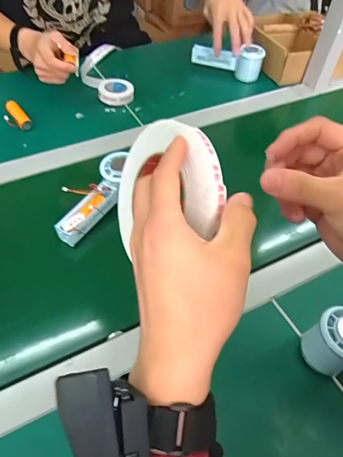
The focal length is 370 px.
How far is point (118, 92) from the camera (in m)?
0.707
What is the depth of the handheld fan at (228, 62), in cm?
78.1
